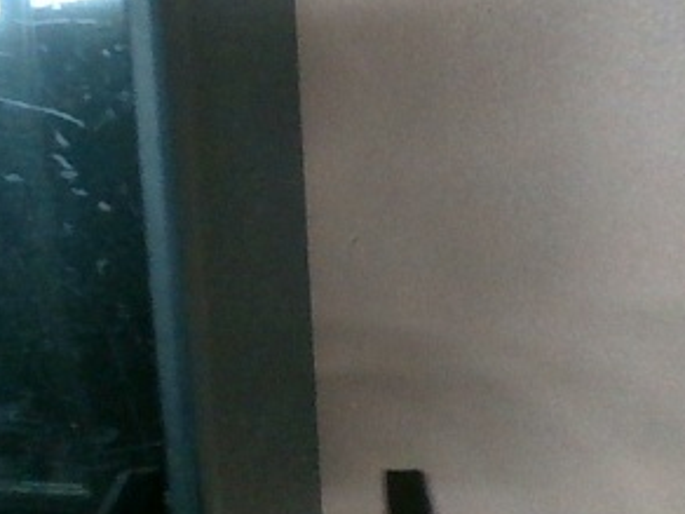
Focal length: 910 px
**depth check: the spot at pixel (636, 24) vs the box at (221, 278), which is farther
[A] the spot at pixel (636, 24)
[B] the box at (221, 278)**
[A] the spot at pixel (636, 24)

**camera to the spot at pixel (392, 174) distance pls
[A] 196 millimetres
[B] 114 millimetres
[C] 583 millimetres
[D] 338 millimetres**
[A] 196 millimetres

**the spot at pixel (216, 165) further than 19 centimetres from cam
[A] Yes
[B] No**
[B] No

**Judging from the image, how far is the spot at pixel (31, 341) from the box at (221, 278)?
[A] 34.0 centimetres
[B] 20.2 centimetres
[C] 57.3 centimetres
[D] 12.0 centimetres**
[D] 12.0 centimetres

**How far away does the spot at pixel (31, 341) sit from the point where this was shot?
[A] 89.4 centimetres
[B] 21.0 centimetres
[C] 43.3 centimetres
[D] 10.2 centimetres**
[B] 21.0 centimetres

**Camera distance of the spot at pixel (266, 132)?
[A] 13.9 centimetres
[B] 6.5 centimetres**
[A] 13.9 centimetres

